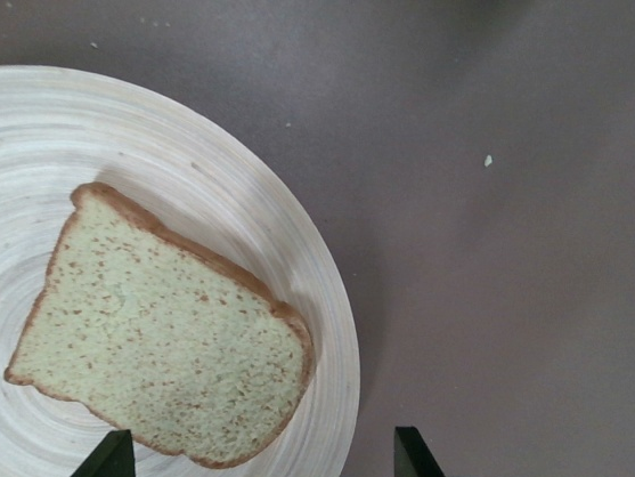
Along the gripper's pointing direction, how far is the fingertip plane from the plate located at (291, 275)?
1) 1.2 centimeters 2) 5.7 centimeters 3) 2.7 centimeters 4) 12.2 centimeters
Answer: 2
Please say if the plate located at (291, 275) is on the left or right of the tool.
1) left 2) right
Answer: 2
